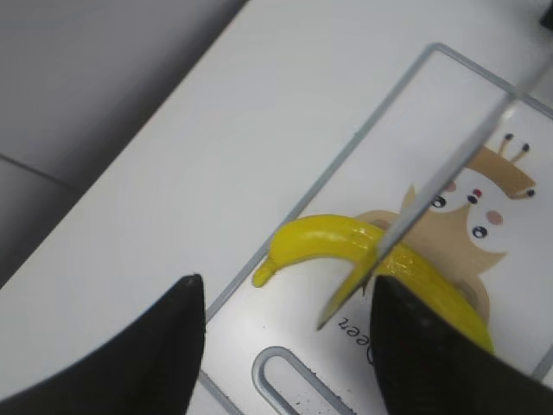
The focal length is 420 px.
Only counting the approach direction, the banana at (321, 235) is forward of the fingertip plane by 20.3 cm.
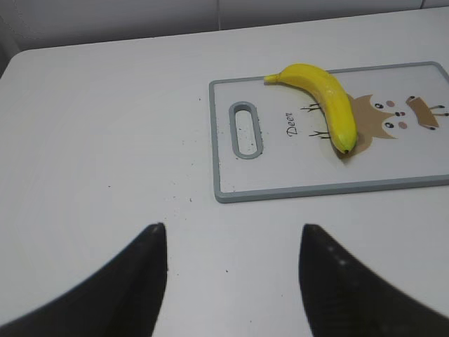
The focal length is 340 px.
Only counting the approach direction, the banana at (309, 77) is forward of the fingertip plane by 40.3 cm.
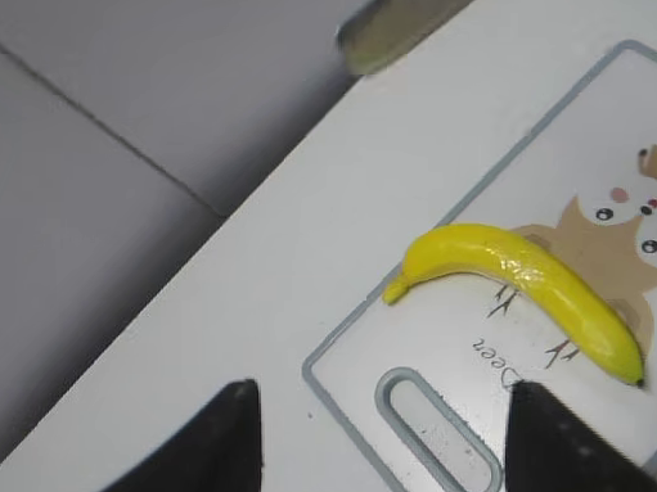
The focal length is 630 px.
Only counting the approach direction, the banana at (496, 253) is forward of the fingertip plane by 30.6 cm.
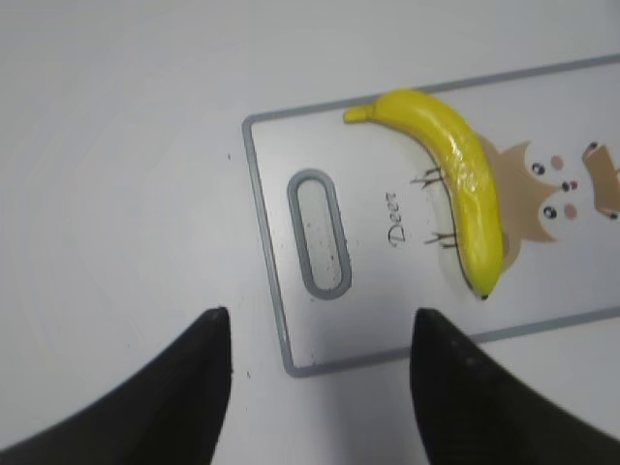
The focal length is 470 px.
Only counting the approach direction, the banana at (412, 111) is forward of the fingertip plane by 27.8 cm.
